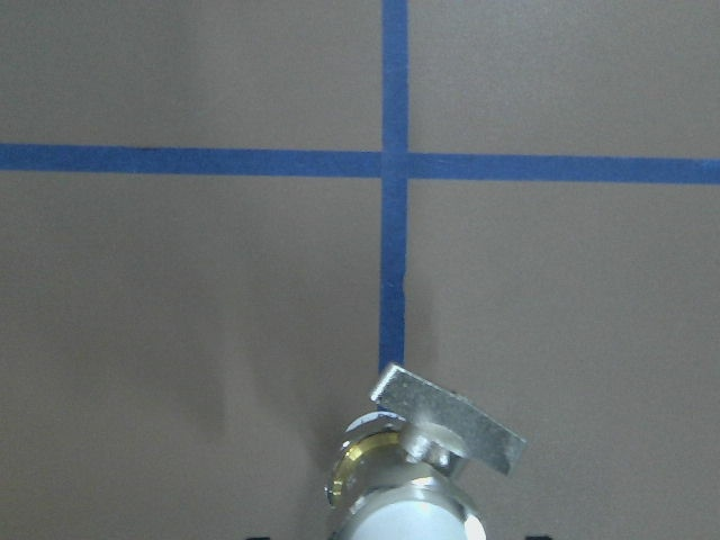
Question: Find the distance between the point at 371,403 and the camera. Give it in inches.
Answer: 8

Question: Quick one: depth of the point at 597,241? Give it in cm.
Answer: 21

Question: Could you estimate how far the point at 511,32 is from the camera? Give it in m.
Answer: 0.20

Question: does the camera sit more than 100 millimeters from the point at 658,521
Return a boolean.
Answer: True

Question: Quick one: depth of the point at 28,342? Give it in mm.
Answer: 198

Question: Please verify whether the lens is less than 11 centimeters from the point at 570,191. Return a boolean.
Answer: False

